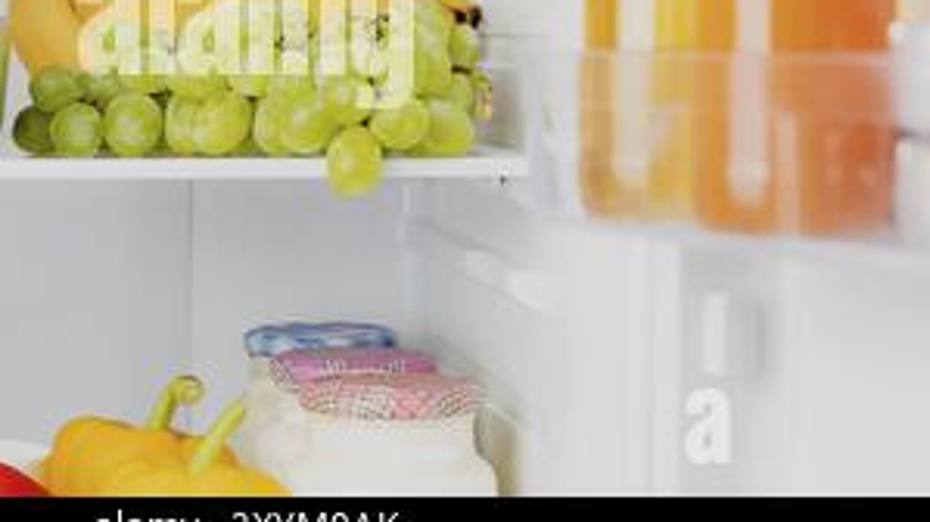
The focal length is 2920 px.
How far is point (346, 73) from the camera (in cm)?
145.8
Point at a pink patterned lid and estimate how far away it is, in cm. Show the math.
Pixel: (390, 396)
Edges: (300, 396), (477, 399)
Size in pixels = sqrt((477 - 300)^2 + (399 - 396)^2) = 177 px
Real size: about 9.0 cm
Distance from the camera = focal length * real size / size in pixels = 2920 * 9.0 / 177 = 148.5 cm
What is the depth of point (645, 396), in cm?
133.8
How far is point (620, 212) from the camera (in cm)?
109.6
